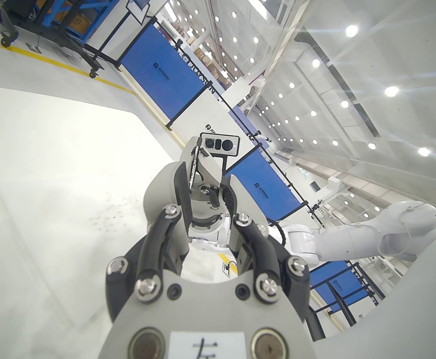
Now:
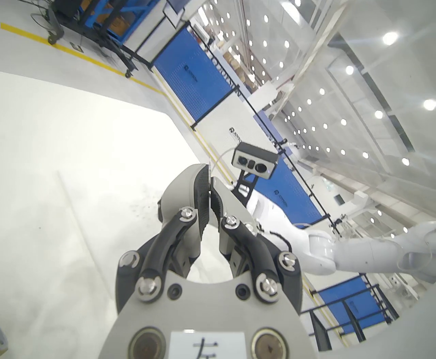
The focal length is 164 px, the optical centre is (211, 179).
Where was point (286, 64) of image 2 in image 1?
[257, 60]
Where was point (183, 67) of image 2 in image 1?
[152, 64]
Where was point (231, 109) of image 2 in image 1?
[206, 106]
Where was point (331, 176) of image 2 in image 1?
[306, 165]
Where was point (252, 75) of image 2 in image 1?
[225, 72]
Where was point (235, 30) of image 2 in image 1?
[205, 26]
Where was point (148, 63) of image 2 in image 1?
[115, 61]
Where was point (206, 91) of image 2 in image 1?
[179, 88]
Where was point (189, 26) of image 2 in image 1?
[156, 23]
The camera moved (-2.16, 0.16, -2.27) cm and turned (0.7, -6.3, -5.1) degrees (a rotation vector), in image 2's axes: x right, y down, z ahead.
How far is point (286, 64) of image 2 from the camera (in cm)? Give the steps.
Match in image 1: (257, 60)
Lens distortion: too large to triangulate
Depth by eye ≈ 501.8 cm
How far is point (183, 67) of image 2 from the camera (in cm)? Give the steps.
Match in image 1: (152, 64)
Lens distortion: too large to triangulate
Depth by eye ≈ 302.1 cm
